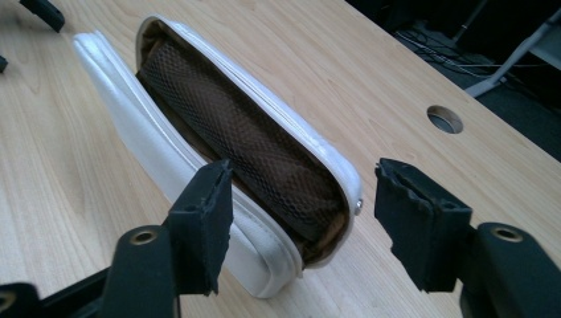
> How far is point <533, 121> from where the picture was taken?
157.2 centimeters
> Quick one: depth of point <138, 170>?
24.3 centimeters
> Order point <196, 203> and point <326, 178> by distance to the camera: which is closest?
point <196, 203>
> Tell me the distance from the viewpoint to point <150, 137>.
15.2 centimeters
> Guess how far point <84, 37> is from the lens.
17.6 centimeters
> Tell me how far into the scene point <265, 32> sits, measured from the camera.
39.9 centimeters
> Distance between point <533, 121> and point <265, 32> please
184.5 centimeters
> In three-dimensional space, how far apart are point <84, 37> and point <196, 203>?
16.9 centimeters
